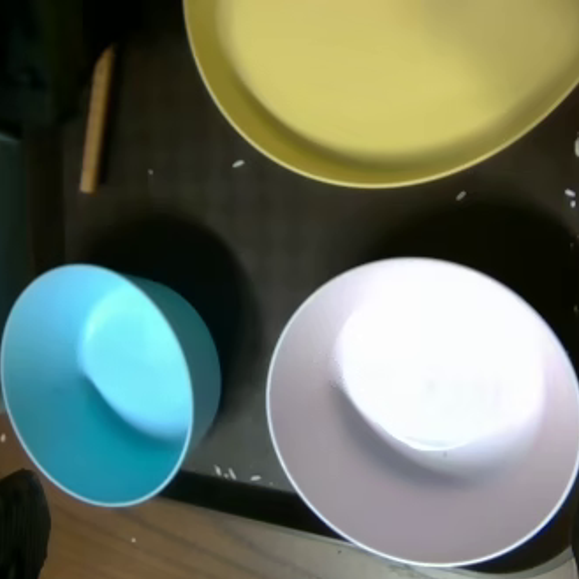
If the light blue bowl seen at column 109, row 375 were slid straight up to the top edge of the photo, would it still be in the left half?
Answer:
Yes
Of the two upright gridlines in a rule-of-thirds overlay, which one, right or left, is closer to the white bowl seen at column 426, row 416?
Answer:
Right
